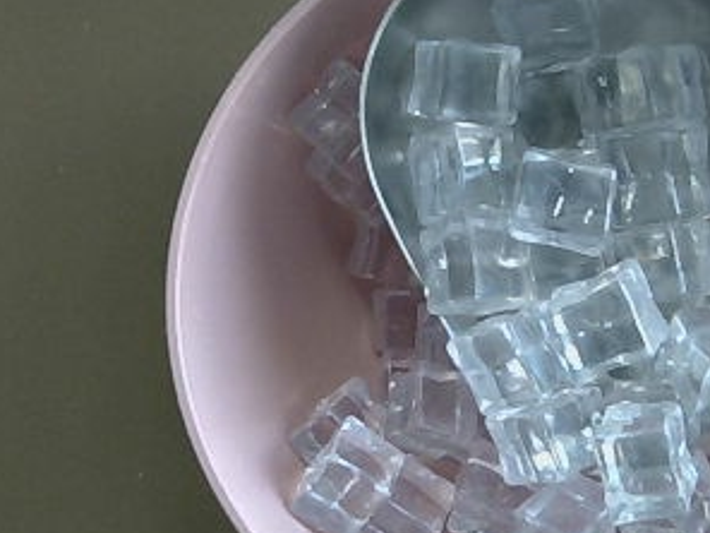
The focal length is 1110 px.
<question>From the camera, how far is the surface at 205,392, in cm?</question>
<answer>Maybe 28.7 cm.</answer>
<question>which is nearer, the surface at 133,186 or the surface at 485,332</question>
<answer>It's the surface at 485,332.</answer>
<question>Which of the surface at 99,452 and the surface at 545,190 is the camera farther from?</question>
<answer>The surface at 99,452 is further.</answer>
